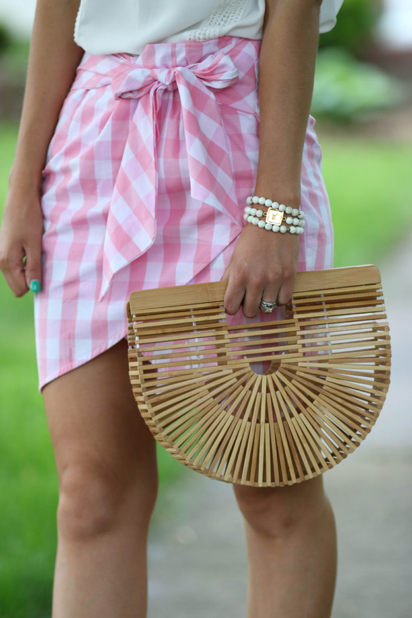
real distance the beaded bracelet near (274, 216) to the bamboo handbag near (274, 401) (feet):
0.7
viewer distance to the skirt tie near (145, 142) (feet):
4.5
depth to the surface at (121, 463) (feet):
4.6
the skirt tie near (145, 142) / the pink gingham skirt near (153, 189) distance (feet):
0.2
